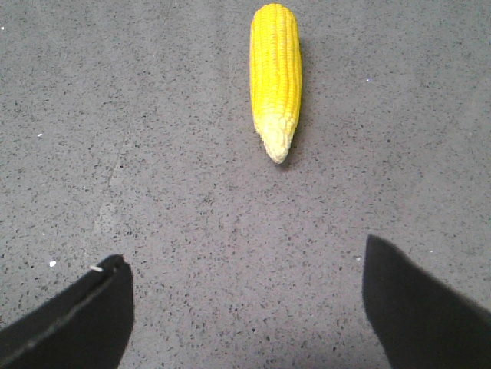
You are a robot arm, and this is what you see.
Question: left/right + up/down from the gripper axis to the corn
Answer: Right by 0.9 in, up by 1.9 in

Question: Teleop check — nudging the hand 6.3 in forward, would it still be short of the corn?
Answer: Yes

